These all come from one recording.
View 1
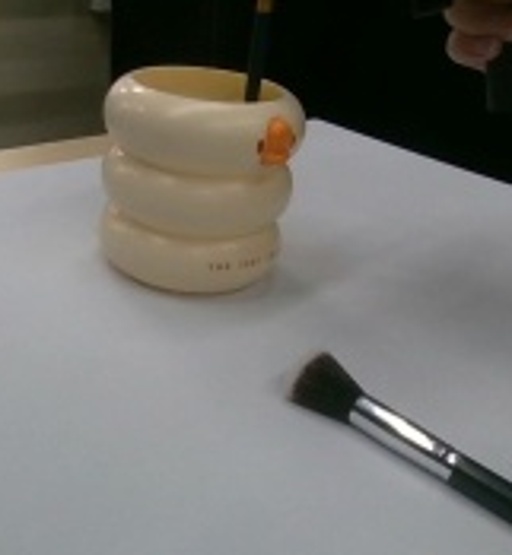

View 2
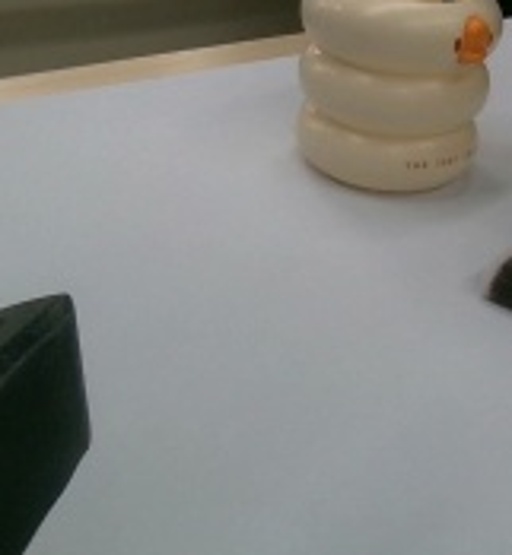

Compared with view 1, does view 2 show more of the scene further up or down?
down
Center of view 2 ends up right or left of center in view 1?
left
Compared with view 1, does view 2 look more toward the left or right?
left
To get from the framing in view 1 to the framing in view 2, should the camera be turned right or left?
left
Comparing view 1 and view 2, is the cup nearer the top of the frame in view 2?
yes
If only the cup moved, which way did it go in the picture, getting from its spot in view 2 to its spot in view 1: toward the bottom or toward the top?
toward the bottom
